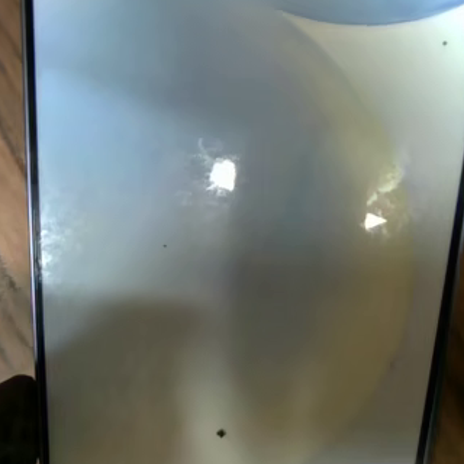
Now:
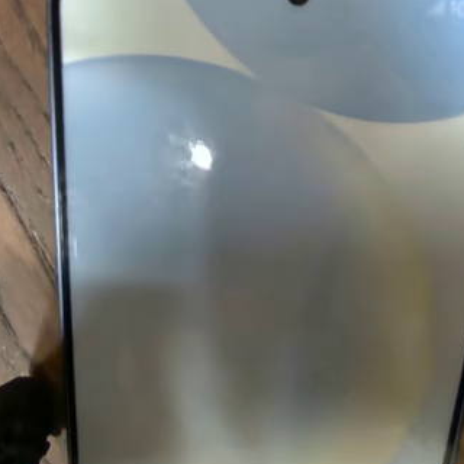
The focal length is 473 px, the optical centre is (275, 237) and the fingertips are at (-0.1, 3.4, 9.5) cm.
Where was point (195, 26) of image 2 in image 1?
out of view
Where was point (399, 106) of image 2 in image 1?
[367, 7]
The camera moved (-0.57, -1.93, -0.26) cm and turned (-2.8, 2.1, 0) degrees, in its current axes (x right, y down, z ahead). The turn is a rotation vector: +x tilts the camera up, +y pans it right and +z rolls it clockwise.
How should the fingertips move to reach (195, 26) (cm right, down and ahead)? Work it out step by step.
Match in image 1: out of view, so can't triangulate
Depth ≈ 7.7 cm
Right of the camera = (x − centre x) × depth / focal length = (195 − 275) × 7.7 / 473 = -1.3 cm
Down from the camera = (y − centre y) × depth / focal length = (26 − 237) × 7.7 / 473 = -3.4 cm
Offset = (right, down, depth) − fingertips = (-1.3, -3.4, 7.7) − (-0.1, 3.4, 9.5) = (-1.2, -6.8, -1.8) cm
Between the fingers? no
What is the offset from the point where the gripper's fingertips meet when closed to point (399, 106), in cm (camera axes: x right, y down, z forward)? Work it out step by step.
Match in image 1: (367, 7)
Lens distortion: small
Corrected for the turn = (367, 7) rotated by (2.8, -2.1, 0) degrees = (351, -21)
Disparity in y = -21 − 106 = -127 px
Pixels from centre = -21 − 237 = -258 px
Depth = (focal length × move down − pixels from centre × move ahead) / disparity = (473 × (-1.93) − (-258) × (-0.26)) / (-127) = (-912.89 − 67.08) / (-127) = -979.97 / (-127) = 7.7 cm
Right of the camera = (x − centre x) × depth / focal length = (399 − 275) × 7.7 / 473 = 2.0 cm
Down from the camera = (y − centre y) × depth / focal length = (106 − 237) × 7.7 / 473 = -2.1 cm
Offset = (right, down, depth) − fingertips = (2.0, -2.1, 7.7) − (-0.1, 3.4, 9.5) = (2.1, -5.5, -1.8) cm
Between the fingers? no
